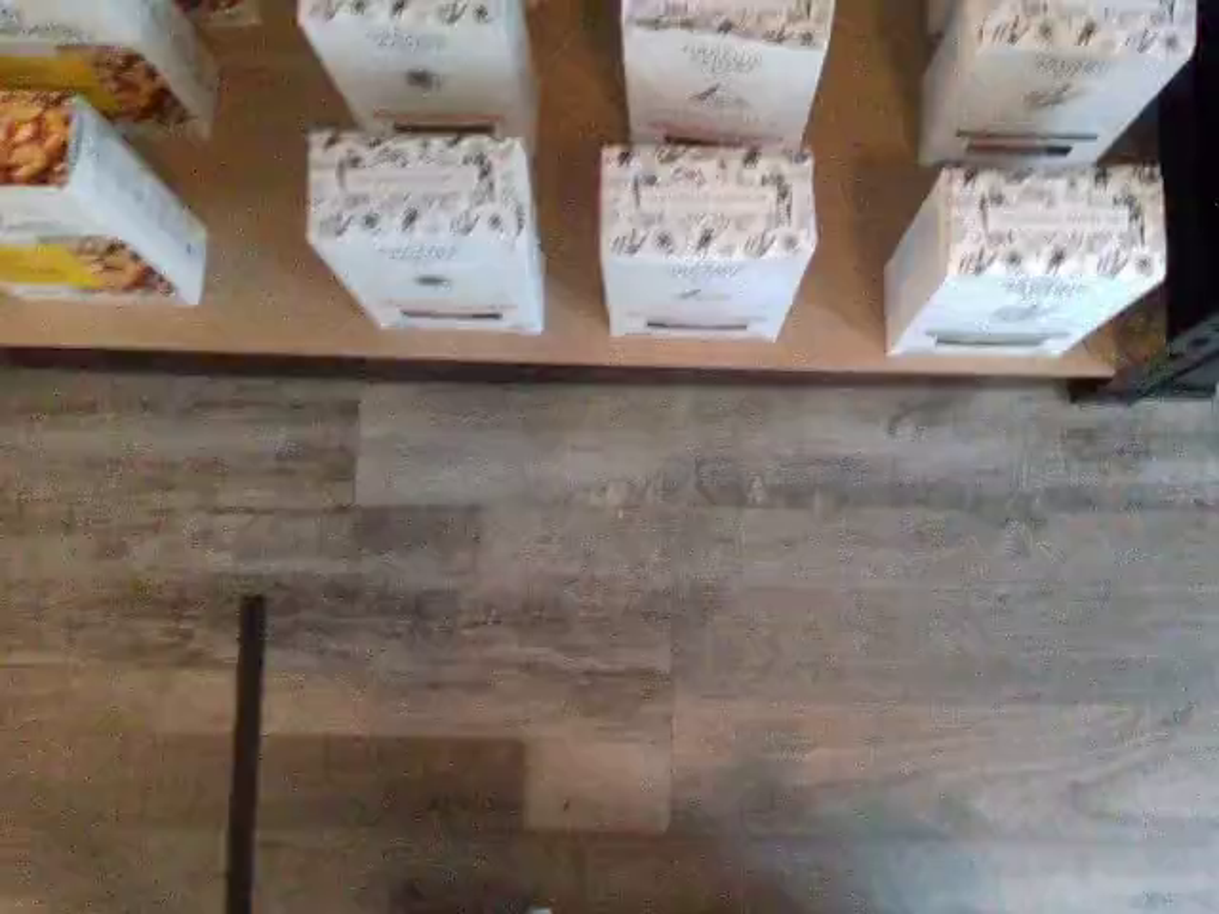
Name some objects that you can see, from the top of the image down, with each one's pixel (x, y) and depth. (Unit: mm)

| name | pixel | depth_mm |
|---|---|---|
| yellow and white box | [136, 61] | 778 |
| white patterned box | [423, 65] | 730 |
| white patterned box | [709, 71] | 705 |
| white patterned box | [1008, 82] | 715 |
| yellow and white box | [82, 218] | 697 |
| white patterned box | [421, 231] | 650 |
| white patterned box | [696, 240] | 648 |
| white patterned box | [1023, 263] | 638 |

